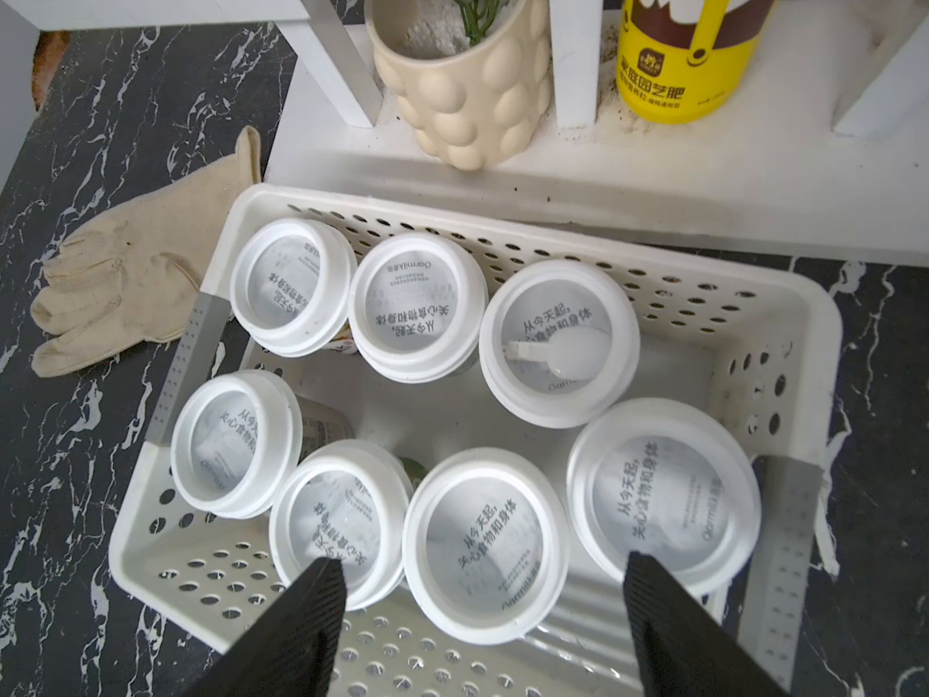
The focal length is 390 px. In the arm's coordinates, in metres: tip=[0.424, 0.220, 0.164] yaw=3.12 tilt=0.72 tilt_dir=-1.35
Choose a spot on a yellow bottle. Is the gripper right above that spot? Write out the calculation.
Yellow bottle: at (685, 42)
Going straight down, the gripper lands at: (523, 525)
Error right in the picture ≈ 0.082 m
Error up in the picture ≈ 0.205 m
Picture right, in the arm's axes = (cos(yaw), sin(yaw)) = (cos(3.12), sin(3.12)) = (-1.000, 0.022)
Picture up, in the arm's axes = (-sin(yaw), cos(yaw)) = (-0.022, -1.000)
Move = error right × picture right + error up × picture up = 0.082 × (-1.000, 0.022) + 0.205 × (-0.022, -1.000) = (-0.087, -0.203) m
Target = tip + move = (0.424, 0.220) + (-0.087, -0.203) = (0.337, 0.017) m
Length of the move = √((-0.087)² + (-0.203)²) = 0.221 m
Lined up (within 0.02 m)? 0.221 ≥ 0.02, so no
